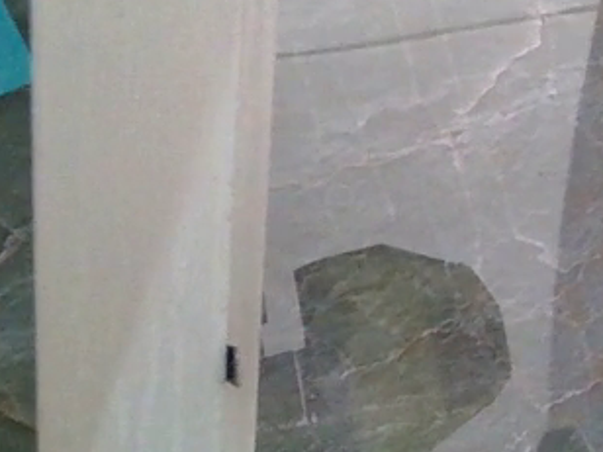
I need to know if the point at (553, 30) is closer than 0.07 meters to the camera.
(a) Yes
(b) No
(b) No

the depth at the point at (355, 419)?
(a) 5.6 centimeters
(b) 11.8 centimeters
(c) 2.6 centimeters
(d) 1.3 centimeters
(b) 11.8 centimeters

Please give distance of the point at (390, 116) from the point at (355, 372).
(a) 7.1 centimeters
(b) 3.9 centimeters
(b) 3.9 centimeters

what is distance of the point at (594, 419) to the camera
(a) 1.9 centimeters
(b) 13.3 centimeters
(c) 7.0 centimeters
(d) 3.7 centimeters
(b) 13.3 centimeters

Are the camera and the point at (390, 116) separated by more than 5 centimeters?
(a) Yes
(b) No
(a) Yes

